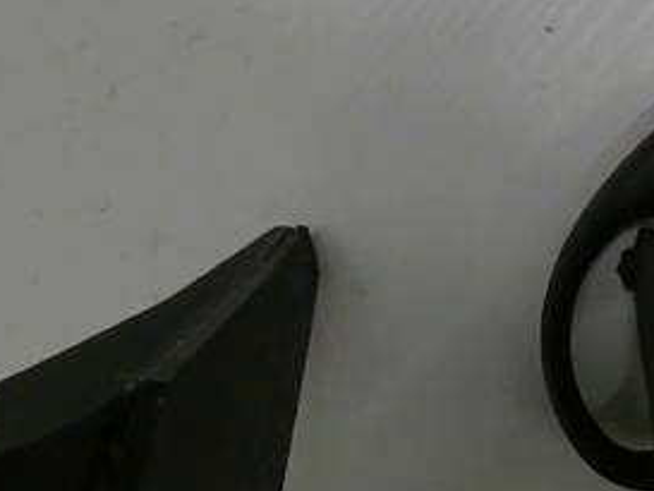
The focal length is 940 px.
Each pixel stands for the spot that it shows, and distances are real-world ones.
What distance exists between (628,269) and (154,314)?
0.073 metres

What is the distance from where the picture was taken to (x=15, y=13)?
0.154 m

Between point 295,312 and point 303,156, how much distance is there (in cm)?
2.5

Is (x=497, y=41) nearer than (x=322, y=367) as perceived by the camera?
Yes

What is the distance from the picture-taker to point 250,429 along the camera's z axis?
0.120 metres

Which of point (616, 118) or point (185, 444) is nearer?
point (185, 444)

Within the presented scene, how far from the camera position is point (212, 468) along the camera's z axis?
10.7 centimetres

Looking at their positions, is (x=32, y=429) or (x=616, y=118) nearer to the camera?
(x=32, y=429)

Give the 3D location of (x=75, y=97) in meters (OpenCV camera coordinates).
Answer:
(-0.039, -0.024, 0.156)

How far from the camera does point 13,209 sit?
6.47 inches

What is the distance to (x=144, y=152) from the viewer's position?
0.514 feet

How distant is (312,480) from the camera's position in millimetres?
168

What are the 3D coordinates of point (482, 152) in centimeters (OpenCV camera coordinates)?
(2.4, -1.5, 14.5)

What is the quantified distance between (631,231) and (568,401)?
0.030 meters

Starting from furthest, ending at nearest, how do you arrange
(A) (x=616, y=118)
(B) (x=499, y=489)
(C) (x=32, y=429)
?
(B) (x=499, y=489) → (A) (x=616, y=118) → (C) (x=32, y=429)

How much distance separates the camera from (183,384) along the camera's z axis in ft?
0.320

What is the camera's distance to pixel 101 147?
0.158 m

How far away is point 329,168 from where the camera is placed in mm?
151

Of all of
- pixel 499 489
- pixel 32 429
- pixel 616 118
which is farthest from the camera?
pixel 499 489

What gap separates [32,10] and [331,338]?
7.0 centimetres

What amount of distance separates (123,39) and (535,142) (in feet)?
0.217

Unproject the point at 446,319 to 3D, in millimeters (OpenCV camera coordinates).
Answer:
(20, 12, 154)

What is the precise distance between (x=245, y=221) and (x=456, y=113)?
1.51 inches
